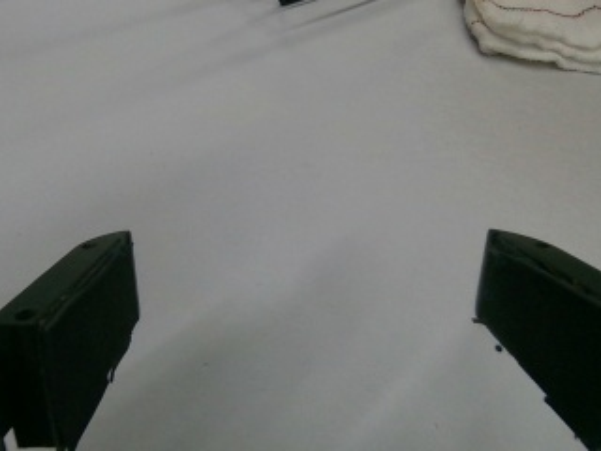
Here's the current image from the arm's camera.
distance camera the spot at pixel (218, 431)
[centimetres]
~11.4 centimeters

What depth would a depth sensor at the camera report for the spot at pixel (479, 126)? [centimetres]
~22.2 centimeters

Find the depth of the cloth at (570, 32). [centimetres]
~26.7 centimeters

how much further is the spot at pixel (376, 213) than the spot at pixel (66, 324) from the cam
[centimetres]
~11.2 centimeters

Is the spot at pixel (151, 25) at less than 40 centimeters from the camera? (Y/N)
Y

